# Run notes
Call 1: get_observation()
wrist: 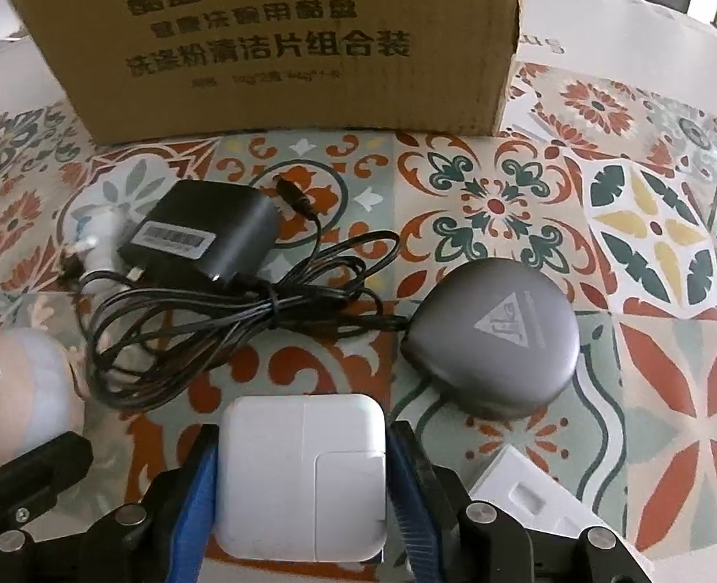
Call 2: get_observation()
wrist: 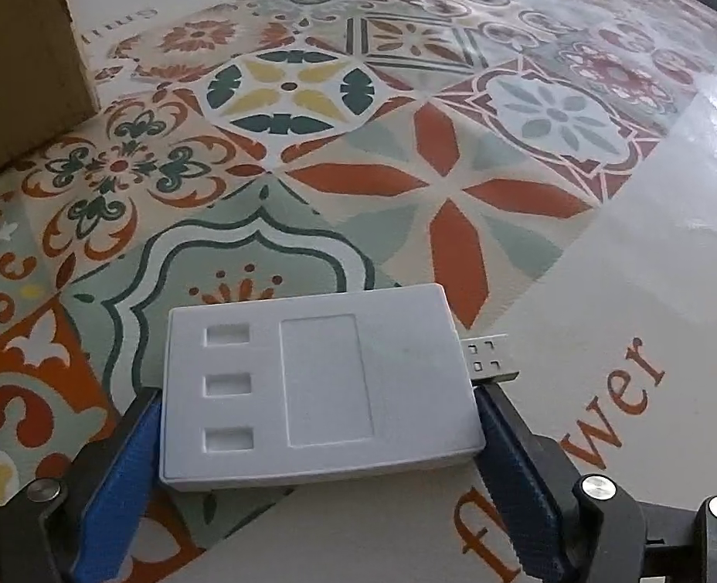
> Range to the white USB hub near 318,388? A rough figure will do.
4 in.
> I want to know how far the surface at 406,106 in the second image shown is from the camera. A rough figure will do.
8 in.
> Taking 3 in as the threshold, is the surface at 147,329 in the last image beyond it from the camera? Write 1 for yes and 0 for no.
1
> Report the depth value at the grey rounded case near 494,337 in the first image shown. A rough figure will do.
5 in.
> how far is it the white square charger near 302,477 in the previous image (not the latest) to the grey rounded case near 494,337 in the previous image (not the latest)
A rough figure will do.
3 in.
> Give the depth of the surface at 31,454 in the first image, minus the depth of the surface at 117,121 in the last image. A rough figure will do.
-4 in.
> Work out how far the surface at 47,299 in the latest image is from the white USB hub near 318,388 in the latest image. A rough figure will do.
4 in.
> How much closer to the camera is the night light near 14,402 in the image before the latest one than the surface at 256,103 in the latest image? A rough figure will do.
4 in.
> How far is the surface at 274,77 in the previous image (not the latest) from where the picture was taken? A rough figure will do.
7 in.
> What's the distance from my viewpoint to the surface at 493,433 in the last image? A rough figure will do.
4 in.
